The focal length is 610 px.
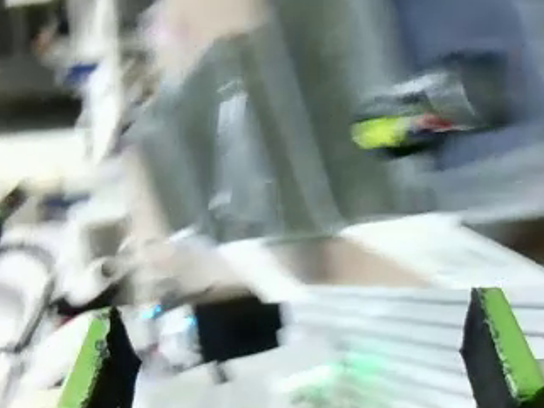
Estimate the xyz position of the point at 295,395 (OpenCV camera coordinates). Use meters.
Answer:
(0.042, 0.343, 1.069)

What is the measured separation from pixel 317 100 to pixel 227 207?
39.0 centimetres

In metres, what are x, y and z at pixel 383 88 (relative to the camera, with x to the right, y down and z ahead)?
(0.090, -0.092, 0.484)

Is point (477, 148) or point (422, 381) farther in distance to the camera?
point (422, 381)

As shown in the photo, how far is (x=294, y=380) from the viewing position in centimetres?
107.4

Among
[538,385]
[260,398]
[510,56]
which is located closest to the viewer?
[538,385]

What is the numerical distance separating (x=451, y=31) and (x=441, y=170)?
10.6 cm

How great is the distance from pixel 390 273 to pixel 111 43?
76.58 inches

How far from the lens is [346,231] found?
451 mm

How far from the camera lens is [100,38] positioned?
7.702 ft

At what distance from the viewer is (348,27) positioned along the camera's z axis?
493 mm

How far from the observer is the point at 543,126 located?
0.349 metres

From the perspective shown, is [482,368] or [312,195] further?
[312,195]

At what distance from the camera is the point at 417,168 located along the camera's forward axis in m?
0.479

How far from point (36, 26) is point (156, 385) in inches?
235.09

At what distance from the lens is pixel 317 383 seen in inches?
42.22

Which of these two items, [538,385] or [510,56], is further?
[510,56]

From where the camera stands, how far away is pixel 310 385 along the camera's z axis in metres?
1.072

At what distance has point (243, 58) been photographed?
596mm

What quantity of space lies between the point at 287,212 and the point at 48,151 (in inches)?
250.16

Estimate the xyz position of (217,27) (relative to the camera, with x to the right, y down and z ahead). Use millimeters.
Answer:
(-84, -269, 916)

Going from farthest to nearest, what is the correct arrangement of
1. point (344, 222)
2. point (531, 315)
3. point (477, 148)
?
point (531, 315) > point (344, 222) > point (477, 148)

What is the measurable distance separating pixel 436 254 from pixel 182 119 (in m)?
0.544
